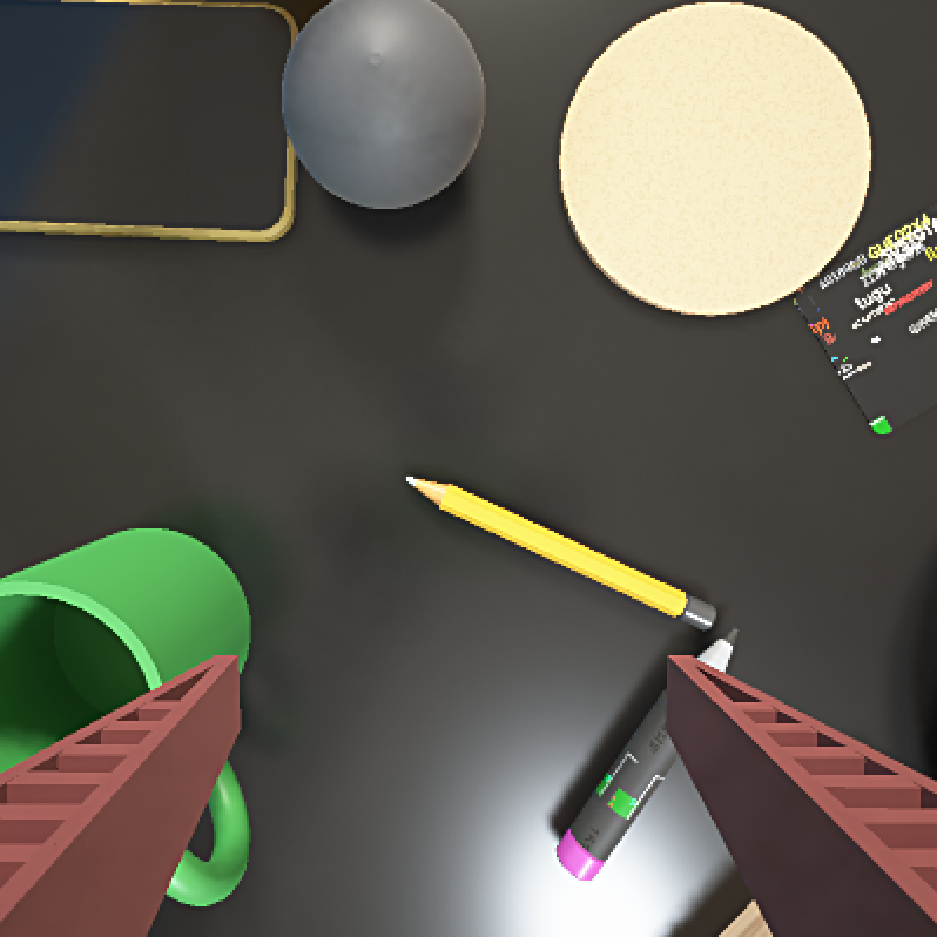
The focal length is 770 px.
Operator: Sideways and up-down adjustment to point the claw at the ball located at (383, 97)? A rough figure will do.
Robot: Left by 2 cm, up by 13 cm
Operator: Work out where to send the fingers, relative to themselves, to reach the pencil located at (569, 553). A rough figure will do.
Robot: Right by 4 cm, up by 1 cm, forward by 8 cm
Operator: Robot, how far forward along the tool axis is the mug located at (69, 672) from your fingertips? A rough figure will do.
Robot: About 8 cm
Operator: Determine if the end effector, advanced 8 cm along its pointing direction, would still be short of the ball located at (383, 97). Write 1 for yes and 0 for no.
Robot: 0
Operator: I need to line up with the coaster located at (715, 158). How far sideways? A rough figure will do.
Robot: Right by 8 cm
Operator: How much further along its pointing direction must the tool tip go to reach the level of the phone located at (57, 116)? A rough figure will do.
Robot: About 9 cm
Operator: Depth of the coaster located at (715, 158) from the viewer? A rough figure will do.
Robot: About 24 cm
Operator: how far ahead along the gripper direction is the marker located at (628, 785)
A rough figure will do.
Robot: About 7 cm
